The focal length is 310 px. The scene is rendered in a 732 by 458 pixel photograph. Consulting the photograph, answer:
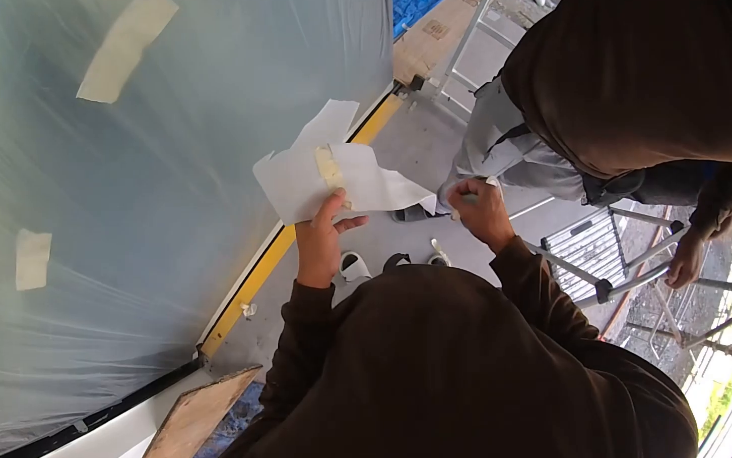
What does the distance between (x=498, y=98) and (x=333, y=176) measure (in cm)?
43.9

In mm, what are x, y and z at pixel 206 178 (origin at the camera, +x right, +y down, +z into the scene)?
(-383, -123, 672)

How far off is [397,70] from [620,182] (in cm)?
123.8

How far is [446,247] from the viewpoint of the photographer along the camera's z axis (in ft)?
4.403

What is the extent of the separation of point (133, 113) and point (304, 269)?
14.86 inches

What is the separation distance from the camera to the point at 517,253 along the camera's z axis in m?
0.387

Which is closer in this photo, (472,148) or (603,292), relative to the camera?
(603,292)

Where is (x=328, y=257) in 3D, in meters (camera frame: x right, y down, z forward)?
(-0.049, 0.037, 0.402)

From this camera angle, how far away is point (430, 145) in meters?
1.378

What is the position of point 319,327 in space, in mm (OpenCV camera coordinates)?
(-64, 137, 414)

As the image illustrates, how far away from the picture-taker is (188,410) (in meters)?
0.889

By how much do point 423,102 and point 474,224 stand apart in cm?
111.7

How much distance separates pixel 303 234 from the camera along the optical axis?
400mm

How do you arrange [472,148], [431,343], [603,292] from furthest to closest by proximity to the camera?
[472,148] → [603,292] → [431,343]

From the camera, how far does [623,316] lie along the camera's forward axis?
1.429 m

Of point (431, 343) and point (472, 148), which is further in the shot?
point (472, 148)

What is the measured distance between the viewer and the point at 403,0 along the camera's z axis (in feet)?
4.673

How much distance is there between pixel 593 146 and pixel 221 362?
176.5cm

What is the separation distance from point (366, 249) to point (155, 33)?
115.1 cm

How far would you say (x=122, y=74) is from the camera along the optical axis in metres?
0.297

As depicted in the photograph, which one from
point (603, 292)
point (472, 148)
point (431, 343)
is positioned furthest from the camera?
point (472, 148)

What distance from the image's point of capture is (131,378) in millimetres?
805
